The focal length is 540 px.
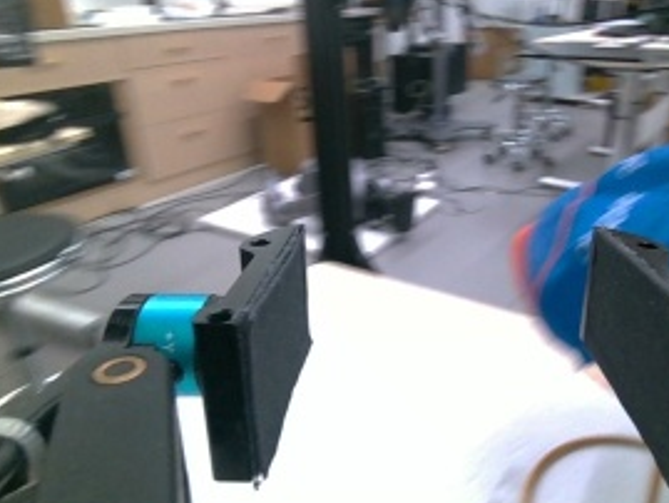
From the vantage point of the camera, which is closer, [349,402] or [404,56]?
[349,402]

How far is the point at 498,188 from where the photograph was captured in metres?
2.71

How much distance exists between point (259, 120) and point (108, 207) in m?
1.00

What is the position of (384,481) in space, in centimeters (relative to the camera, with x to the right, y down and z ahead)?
(3.8, 17.0, 40.0)

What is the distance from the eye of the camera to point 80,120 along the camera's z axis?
257.9 centimetres

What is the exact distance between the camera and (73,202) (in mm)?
2667

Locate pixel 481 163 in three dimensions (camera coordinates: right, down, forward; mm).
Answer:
(869, -522, 3105)

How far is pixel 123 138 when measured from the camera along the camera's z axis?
2748 millimetres

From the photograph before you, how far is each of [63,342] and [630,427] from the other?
5.674 ft

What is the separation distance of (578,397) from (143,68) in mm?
2718

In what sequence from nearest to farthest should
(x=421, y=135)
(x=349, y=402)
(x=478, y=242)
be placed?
(x=349, y=402) < (x=478, y=242) < (x=421, y=135)

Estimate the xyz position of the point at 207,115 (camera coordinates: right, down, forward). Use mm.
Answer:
(-683, -743, 3033)

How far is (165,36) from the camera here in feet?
9.01

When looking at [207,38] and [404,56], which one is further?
[404,56]

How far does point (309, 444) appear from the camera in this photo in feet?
1.45

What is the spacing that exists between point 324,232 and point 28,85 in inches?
65.46

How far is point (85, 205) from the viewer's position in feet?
8.90

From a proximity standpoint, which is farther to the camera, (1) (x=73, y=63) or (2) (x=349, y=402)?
(1) (x=73, y=63)

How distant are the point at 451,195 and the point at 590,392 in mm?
2271

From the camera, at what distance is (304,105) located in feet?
9.59

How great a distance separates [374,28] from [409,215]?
6.226 feet

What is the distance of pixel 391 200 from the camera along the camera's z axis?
7.223ft

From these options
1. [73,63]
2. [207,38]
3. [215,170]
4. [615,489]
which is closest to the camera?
[615,489]
